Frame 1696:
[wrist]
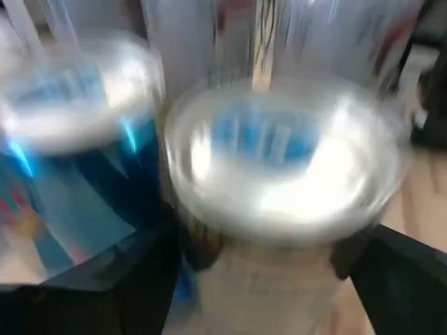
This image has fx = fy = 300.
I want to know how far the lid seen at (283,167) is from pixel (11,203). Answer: 112 mm.
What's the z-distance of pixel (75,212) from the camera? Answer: 88 mm.
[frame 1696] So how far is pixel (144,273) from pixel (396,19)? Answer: 118 mm.
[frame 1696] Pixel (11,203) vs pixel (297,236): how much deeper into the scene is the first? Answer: 56 mm.
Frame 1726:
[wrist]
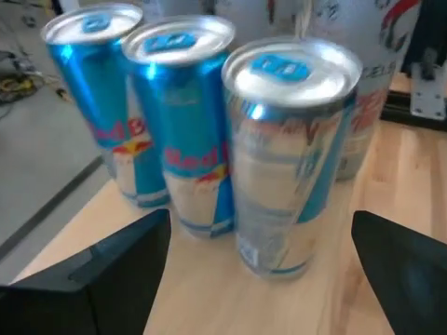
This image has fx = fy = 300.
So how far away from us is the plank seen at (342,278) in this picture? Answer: 332 mm.
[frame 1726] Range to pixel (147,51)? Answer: 136 mm.
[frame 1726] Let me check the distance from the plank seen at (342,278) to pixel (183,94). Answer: 296 mm.
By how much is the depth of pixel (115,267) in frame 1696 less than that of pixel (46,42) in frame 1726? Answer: 92 mm.
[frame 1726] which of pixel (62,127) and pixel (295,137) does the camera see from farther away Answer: Pixel (62,127).
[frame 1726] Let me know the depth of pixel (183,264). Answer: 205 mm.
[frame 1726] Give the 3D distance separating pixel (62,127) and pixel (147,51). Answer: 2101 mm.
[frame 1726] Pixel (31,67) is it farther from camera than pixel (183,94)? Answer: Yes.
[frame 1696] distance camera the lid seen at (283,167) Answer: 85 mm.
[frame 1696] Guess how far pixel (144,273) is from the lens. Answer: 70 mm.
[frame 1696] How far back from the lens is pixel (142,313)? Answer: 70 mm.
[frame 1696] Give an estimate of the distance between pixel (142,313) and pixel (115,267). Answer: 15 mm.
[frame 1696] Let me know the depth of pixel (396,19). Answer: 106 mm.
